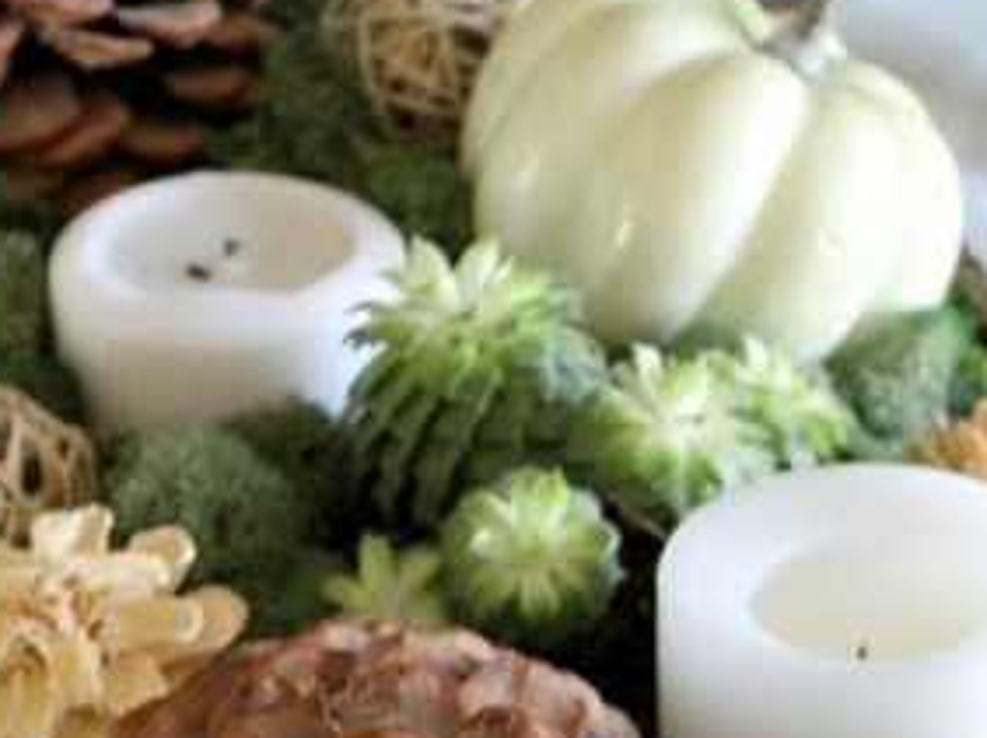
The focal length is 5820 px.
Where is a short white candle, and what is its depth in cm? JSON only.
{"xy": [862, 655], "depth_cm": 101.3}
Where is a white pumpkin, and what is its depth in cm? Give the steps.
Position in the image: (708, 162)
Opposite edges: (477, 78), (957, 253)
Size in pixels = √((957 - 477)² + (253 - 78)²) = 511 px
True size ≈ 9.8 cm
Depth = focal length × true size / size in pixels = 5820 × 9.8 / 511 = 111.6 cm
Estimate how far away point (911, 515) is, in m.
1.023
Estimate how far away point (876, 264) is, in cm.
113.1
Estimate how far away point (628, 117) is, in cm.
112.0
